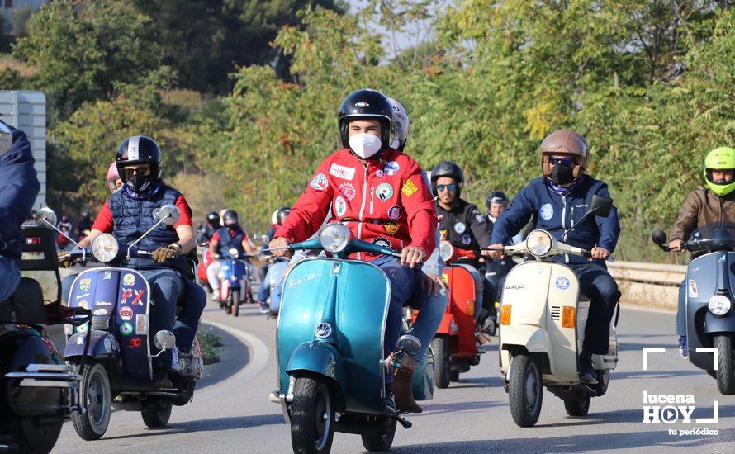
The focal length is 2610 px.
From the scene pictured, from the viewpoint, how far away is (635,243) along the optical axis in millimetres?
52000

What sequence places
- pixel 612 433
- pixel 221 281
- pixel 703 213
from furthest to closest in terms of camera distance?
pixel 221 281, pixel 703 213, pixel 612 433

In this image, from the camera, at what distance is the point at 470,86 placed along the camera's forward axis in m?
61.2

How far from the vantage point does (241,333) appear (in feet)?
120

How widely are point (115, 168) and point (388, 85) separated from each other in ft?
183

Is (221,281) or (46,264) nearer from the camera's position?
(46,264)

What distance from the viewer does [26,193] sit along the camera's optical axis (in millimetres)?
11555

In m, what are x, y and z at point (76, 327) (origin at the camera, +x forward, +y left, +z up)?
(17.27, 1.93, -0.66)

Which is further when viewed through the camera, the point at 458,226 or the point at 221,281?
the point at 221,281

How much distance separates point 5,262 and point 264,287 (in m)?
29.7

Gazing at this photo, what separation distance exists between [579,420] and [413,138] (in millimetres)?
49183

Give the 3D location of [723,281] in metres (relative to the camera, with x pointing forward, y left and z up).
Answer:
(20.48, -2.79, -0.43)

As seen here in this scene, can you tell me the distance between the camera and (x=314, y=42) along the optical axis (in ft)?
262

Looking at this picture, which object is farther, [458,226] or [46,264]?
[458,226]

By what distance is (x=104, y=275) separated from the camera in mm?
17484

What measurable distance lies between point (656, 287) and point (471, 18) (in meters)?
16.9

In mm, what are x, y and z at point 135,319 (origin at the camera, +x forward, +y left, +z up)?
(17344, 1546, -618)

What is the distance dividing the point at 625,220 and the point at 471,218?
30.2m

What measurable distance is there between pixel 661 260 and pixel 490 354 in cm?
2116

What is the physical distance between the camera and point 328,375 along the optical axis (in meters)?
13.0

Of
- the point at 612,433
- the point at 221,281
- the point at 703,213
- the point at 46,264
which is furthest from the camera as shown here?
the point at 221,281

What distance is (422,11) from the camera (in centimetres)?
7744

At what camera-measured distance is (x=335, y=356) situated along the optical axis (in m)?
13.4
